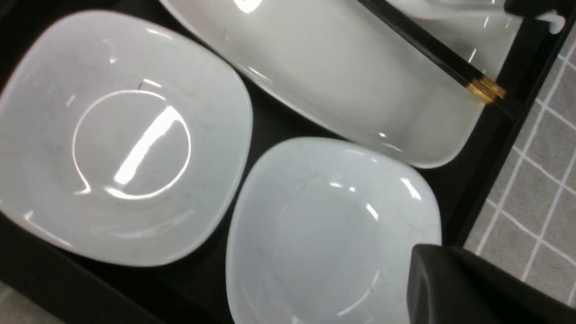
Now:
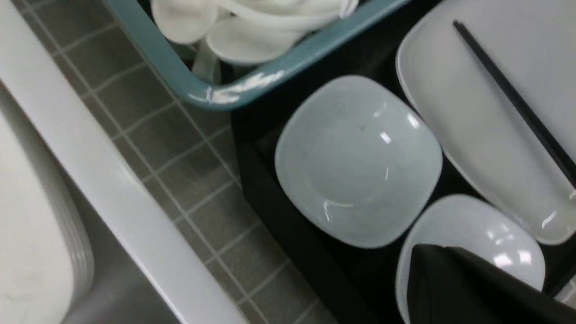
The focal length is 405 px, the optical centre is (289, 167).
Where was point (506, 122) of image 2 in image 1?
[345, 24]
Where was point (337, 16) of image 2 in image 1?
out of view
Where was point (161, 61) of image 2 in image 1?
out of view
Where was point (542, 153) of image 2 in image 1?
[405, 48]
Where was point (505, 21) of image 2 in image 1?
out of view
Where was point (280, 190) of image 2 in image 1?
[10, 221]
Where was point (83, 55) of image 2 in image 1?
out of view
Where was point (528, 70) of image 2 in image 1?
out of view
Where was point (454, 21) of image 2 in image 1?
out of view
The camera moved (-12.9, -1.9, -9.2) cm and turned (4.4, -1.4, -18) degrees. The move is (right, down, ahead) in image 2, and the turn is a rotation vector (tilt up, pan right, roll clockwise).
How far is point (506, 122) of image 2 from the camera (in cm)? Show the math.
Match in image 1: (345, 24)
Lens distortion: small
Corrected for the turn = (345, 24) rotated by (-4.4, 1.4, 18) degrees = (390, 82)
Parallax in x = 390 - 506 = -116 px
Pixels from centre = 390 - 289 = 101 px
Depth = (focal length * move right - pixels from centre * move ahead) / parallax = (405 * (-12.9) - 101 * (-9.2)) / (-116) = (-5224.5 - (-929.2)) / (-116) = -4295.3 / (-116) = 37.0 cm
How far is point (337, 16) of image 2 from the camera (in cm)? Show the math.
Match in image 1: out of view, so can't triangulate
Estimated depth: about 26.8 cm
